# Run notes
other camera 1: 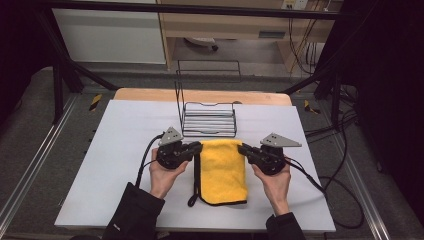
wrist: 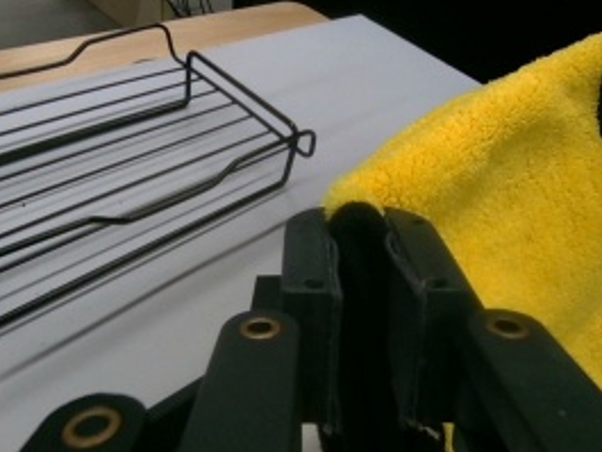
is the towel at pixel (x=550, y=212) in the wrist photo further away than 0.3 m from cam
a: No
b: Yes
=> a: No
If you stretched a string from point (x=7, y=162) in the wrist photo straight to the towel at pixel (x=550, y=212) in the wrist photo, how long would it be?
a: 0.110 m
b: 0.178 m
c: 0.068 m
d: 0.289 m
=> d: 0.289 m
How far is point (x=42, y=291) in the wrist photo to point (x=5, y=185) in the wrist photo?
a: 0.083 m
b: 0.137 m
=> a: 0.083 m
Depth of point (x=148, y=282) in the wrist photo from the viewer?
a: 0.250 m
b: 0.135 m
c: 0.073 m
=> a: 0.250 m
